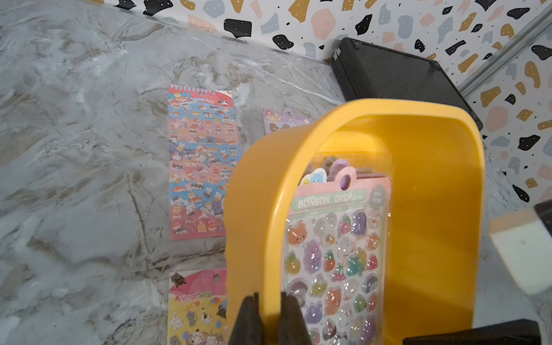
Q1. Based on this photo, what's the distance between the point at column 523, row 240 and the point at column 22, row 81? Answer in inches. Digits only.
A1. 17.9

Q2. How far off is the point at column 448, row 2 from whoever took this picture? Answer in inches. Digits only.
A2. 21.2

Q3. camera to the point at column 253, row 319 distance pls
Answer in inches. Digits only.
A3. 3.2

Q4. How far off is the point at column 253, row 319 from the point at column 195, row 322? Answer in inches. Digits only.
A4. 7.9

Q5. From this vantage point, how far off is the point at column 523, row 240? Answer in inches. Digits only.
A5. 4.6

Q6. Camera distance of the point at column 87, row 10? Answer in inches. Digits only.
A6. 15.0

